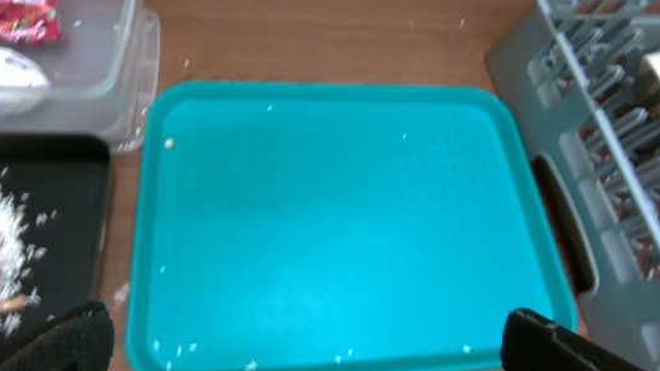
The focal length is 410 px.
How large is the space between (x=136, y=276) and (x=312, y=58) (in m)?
0.312

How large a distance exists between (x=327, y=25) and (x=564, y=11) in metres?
0.282

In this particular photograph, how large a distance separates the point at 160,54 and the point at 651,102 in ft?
1.755

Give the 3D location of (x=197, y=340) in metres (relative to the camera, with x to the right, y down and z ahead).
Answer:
(-0.113, 0.132, 0.346)

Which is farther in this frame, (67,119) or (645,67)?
(645,67)

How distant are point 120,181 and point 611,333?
1.608 feet

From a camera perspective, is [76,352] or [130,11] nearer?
[76,352]

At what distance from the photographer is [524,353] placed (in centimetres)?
9.0

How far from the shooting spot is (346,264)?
397mm

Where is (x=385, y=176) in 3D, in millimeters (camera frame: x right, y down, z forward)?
(59, -10, 444)

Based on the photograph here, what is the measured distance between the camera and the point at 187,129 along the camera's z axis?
16.68 inches

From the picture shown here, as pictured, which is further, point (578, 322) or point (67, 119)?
point (578, 322)

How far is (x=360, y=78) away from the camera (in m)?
0.495

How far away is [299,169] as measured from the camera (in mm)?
428

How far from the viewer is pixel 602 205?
1.320 ft

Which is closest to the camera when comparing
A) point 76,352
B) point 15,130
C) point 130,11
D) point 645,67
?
point 76,352

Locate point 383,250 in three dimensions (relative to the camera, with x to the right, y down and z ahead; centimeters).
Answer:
(5.2, 6.4, 40.9)

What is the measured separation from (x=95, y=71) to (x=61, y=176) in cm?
12.8

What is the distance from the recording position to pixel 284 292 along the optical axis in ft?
1.232

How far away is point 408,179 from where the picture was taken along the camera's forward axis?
44.6 centimetres

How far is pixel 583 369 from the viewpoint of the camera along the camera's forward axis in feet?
0.233

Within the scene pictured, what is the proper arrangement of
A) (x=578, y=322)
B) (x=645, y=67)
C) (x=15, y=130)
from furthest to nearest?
(x=645, y=67) → (x=578, y=322) → (x=15, y=130)

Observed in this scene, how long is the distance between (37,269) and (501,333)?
42.7 cm
